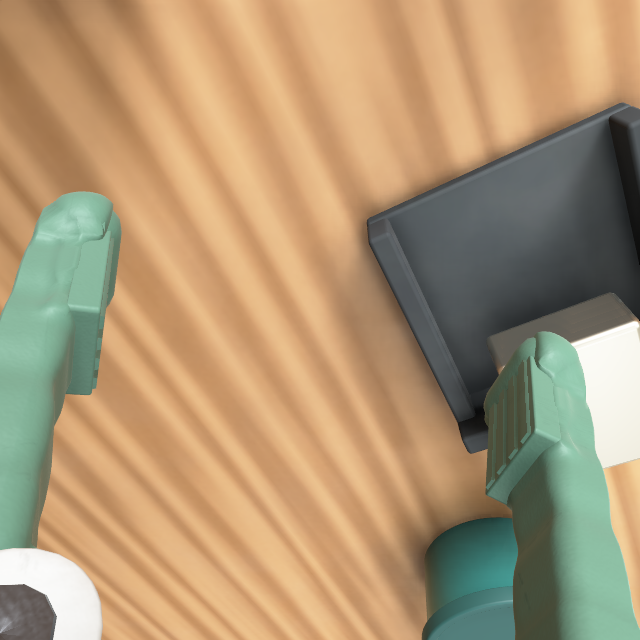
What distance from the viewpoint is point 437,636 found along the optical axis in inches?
11.91

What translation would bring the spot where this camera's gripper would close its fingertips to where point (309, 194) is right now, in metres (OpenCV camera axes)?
(-0.005, -0.053, 0.093)

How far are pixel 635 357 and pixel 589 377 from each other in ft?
0.059

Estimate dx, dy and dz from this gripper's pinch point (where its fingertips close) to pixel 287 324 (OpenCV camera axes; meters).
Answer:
(-0.016, 0.004, 0.129)

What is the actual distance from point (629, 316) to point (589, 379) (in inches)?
1.13

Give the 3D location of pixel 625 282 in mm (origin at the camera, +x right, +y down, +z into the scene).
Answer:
(138, -17, 237)

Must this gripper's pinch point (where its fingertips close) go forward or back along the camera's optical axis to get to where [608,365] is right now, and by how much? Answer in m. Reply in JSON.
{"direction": "forward", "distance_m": 0.069}

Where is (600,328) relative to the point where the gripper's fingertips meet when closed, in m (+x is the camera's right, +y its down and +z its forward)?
(0.107, 0.005, 0.066)

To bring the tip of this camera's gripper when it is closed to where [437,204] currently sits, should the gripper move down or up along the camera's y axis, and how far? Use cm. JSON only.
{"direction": "up", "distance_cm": 4.7}

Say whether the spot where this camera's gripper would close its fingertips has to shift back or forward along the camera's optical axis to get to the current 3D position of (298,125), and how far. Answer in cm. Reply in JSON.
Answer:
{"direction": "forward", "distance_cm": 7.8}

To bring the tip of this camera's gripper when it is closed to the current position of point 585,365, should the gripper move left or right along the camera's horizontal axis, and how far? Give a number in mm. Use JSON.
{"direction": "right", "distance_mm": 104}

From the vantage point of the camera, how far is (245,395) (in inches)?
11.45

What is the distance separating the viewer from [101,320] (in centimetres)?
9.4

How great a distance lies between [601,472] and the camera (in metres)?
0.102

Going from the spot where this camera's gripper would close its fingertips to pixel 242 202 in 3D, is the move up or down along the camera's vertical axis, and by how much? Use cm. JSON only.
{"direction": "up", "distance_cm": 5.0}

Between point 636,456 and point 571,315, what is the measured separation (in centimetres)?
7.3

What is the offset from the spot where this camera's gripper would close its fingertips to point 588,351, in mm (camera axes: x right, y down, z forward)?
(103, 14, 66)

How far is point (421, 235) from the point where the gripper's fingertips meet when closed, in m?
0.108

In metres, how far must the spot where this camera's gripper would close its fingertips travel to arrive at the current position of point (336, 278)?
0.116

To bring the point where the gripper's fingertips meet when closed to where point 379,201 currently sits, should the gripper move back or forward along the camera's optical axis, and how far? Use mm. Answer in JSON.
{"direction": "forward", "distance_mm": 94}
